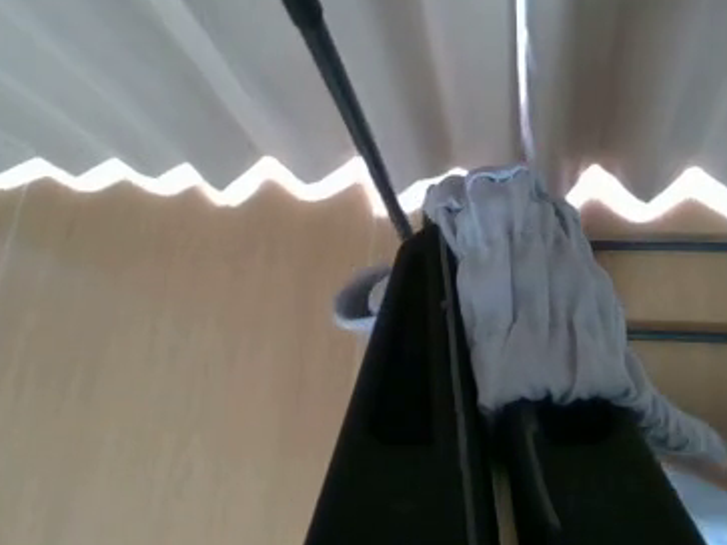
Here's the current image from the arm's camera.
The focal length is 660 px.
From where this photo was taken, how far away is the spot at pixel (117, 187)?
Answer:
1.51m.
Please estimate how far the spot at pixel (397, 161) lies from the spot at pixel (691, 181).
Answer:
0.52m.
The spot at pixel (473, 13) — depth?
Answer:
0.75m.
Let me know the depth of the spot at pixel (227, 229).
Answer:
1.40m.
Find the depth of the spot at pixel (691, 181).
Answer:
1.11m.
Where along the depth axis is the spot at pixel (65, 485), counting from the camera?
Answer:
1.34m.
